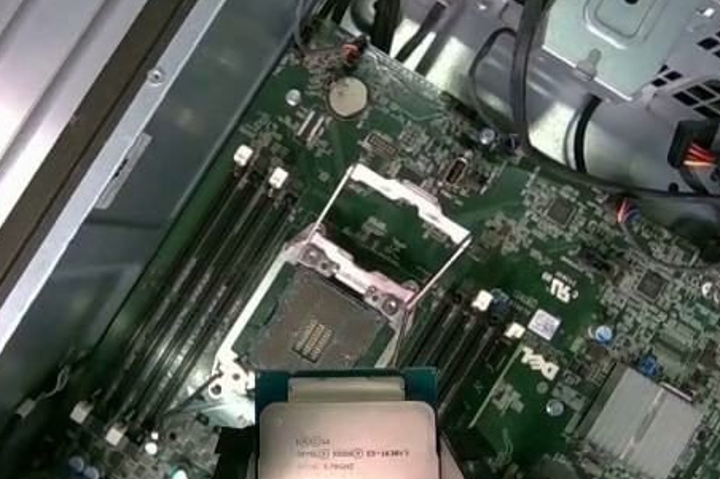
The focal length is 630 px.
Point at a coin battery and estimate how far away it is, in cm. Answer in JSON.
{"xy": [346, 97], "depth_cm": 31.9}
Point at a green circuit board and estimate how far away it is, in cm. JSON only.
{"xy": [550, 295], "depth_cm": 31.8}
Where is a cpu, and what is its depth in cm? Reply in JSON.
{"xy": [346, 475], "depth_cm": 14.4}
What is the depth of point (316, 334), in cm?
31.6
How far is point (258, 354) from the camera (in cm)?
31.6
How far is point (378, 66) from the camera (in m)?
0.325
